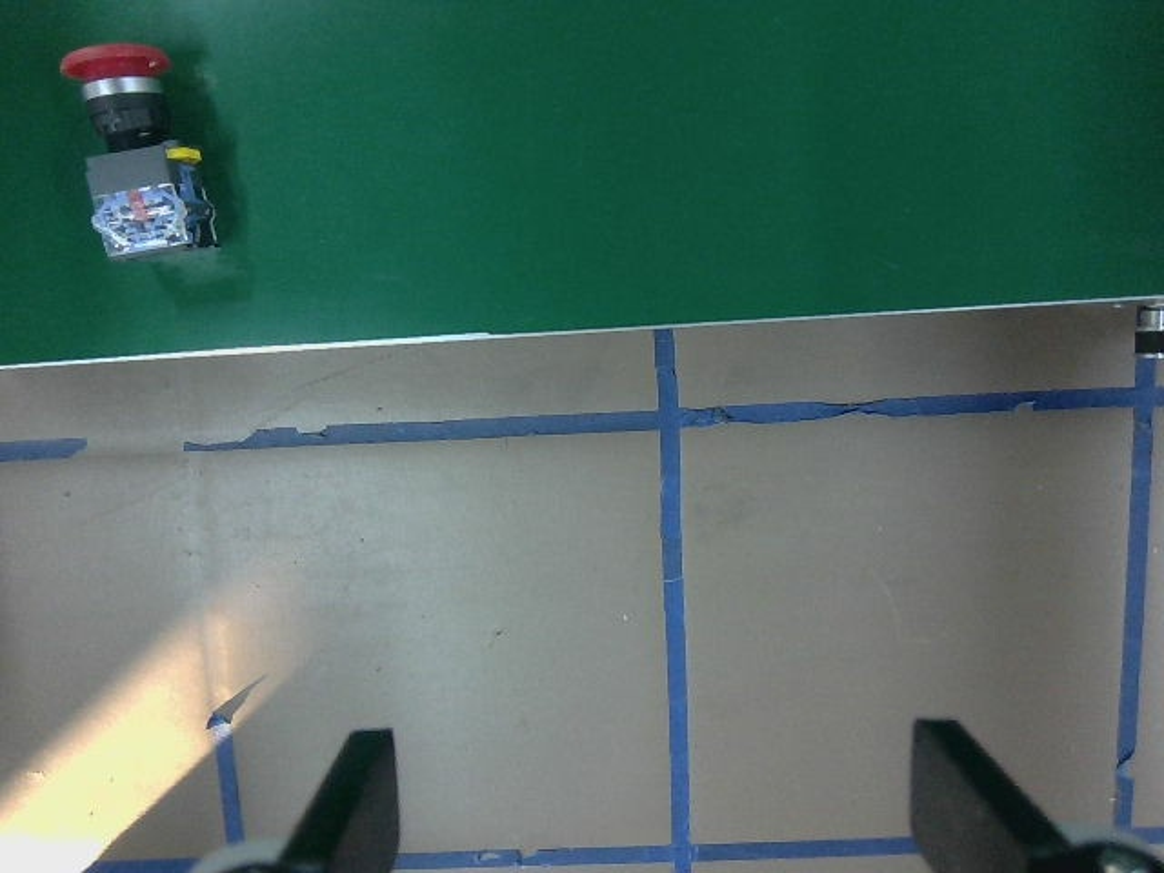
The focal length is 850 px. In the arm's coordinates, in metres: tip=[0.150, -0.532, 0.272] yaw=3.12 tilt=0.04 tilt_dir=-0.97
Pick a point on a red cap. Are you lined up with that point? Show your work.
Red cap: at (119, 59)
Spot straight below the gripper: (624, 508)
Gap right in the image ≈ -0.192 m
Gap up in the image ≈ 0.196 m
Image right, in the arm's axes = (cos(yaw), sin(yaw)) = (cos(3.12), sin(3.12)) = (-1.000, 0.022)
Image up, in the arm's axes = (-sin(yaw), cos(yaw)) = (-0.022, -1.000)
Move = gap right × image right + gap up × image up = -0.192 × (-1.000, 0.022) + 0.196 × (-0.022, -1.000) = (0.188, -0.200) m
Target = tip + move = (0.150, -0.532) + (0.188, -0.200) = (0.338, -0.732) m
Length of the move = √(0.188² + (-0.200)²) = 0.274 m
Lined up (within 0.02 m)? 0.274 ≥ 0.02, so no
